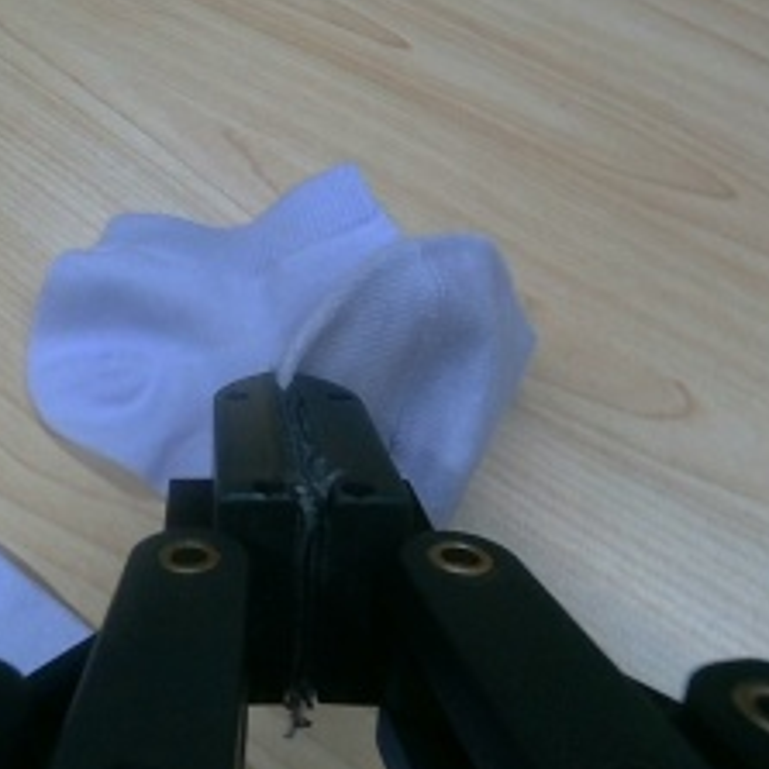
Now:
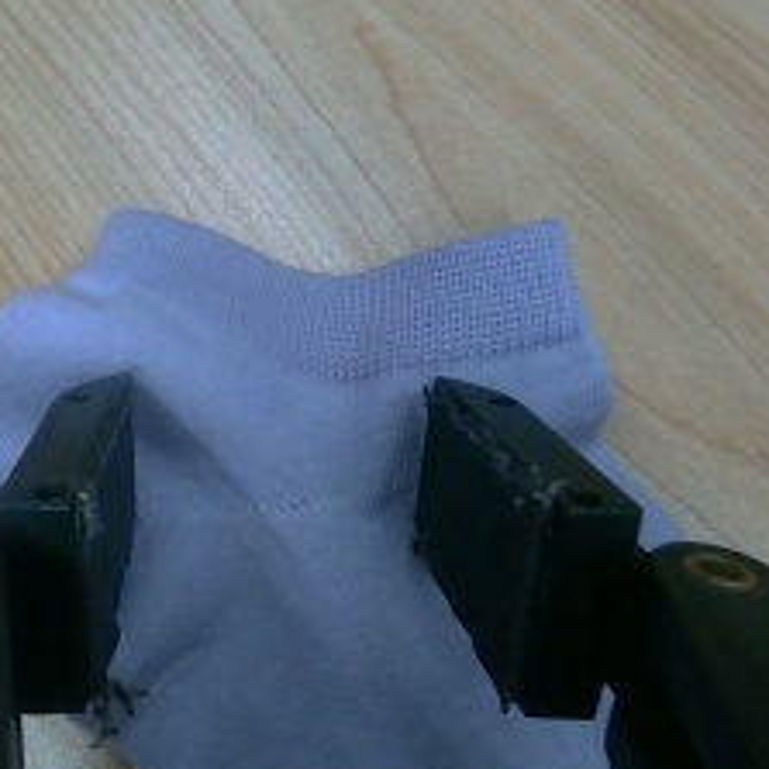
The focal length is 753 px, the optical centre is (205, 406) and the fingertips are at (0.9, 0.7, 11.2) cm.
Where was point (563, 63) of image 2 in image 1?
[352, 126]
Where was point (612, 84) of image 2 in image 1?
[383, 131]
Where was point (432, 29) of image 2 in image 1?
[268, 124]
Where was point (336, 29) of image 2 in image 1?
[212, 136]
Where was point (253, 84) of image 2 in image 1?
[168, 177]
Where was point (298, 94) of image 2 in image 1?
[195, 176]
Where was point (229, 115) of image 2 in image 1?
[156, 196]
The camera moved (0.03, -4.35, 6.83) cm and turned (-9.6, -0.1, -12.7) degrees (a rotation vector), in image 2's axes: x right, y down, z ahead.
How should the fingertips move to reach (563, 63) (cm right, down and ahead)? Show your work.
In image 1: (352, 126)
Lens distortion: small
Corrected for the turn = (352, 126) rotated by (9.6, 0.1, 12.7) degrees = (442, 16)
Disparity in x = 442 - 563 = -121 px
Pixels from centre = 442 - 205 = 237 px
Depth = (focal length * move right - pixels from centre * move ahead) / disparity = (753 * 0.03 - 237 * 6.83) / (-121) = (22.59 - 1618.71) / (-121) = -1596.12 / (-121) = 13.2 cm
Right of the camera = (x - centre x) * depth / focal length = (563 - 205) * 13.2 / 753 = 6.3 cm
Down from the camera = (y - centre y) * depth / focal length = (63 - 406) * 13.2 / 753 = -6.0 cm
From the fingertips = (right, down, depth) - fingertips = (6.3, -6.0, 13.2) - (0.9, 0.7, 11.2) = (5.4, -6.7, 2.0) cm
Would the fingertips close on that exact spot? no
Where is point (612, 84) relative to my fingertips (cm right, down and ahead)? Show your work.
In image 1: (383, 131)
Lens distortion: small
Corrected for the turn = (383, 131) rotated by (9.6, 0.1, 12.7) degrees = (473, 30)
Disparity in x = 473 - 612 = -139 px
Pixels from centre = 473 - 205 = 268 px
Depth = (focal length * move right - pixels from centre * move ahead) / disparity = (753 * 0.03 - 268 * 6.83) / (-139) = (22.59 - 1830.44) / (-139) = -1807.85 / (-139) = 13.0 cm
Right of the camera = (x - centre x) * depth / focal length = (612 - 205) * 13.0 / 753 = 7.0 cm
Down from the camera = (y - centre y) * depth / focal length = (84 - 406) * 13.0 / 753 = -5.6 cm
From the fingertips = (right, down, depth) - fingertips = (7.0, -5.6, 13.0) - (0.9, 0.7, 11.2) = (6.1, -6.3, 1.8) cm
Would the fingertips close on that exact spot? no
